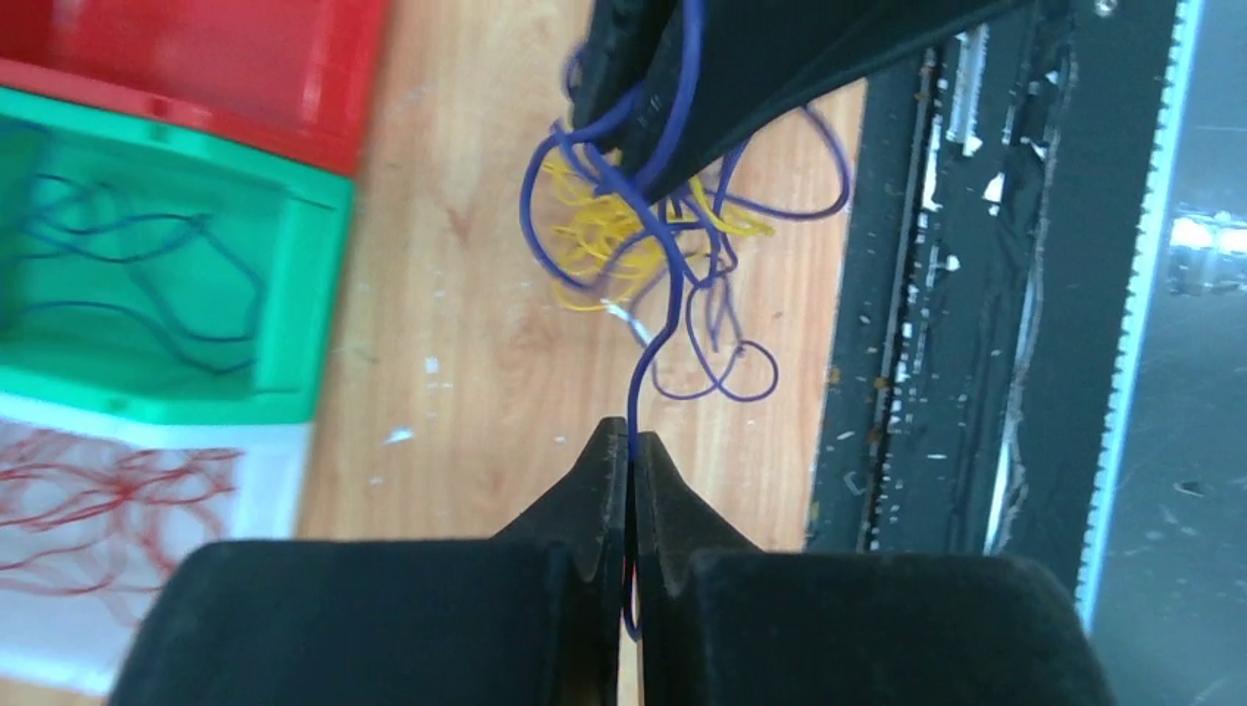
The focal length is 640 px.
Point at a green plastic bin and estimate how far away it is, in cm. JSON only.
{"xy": [175, 231], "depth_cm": 32.6}
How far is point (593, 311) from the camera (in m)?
0.338
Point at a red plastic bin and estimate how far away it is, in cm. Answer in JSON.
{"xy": [244, 69], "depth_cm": 32.1}
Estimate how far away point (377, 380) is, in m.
0.339
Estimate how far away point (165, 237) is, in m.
0.326
